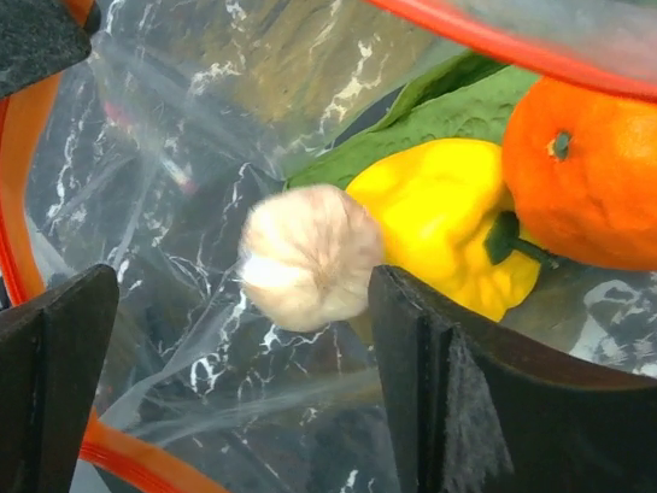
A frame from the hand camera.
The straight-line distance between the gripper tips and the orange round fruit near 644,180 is 4 inches.
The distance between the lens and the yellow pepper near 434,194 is 8 inches.
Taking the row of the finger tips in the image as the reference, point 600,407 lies below it.
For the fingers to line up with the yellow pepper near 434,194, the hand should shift 3 inches to the right.
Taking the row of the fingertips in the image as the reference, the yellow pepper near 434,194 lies above it.
